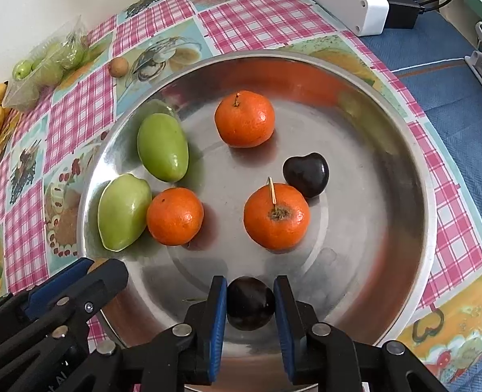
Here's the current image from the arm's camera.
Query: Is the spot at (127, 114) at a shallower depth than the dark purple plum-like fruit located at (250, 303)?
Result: No.
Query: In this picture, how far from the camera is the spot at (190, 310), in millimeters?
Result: 91 millimeters.
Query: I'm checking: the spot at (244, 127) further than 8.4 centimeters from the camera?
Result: Yes.
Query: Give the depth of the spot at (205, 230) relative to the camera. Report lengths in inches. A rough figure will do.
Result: 6 inches.
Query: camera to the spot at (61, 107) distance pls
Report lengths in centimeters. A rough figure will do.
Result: 27 centimeters.
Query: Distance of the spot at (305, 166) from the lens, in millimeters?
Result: 140 millimeters.
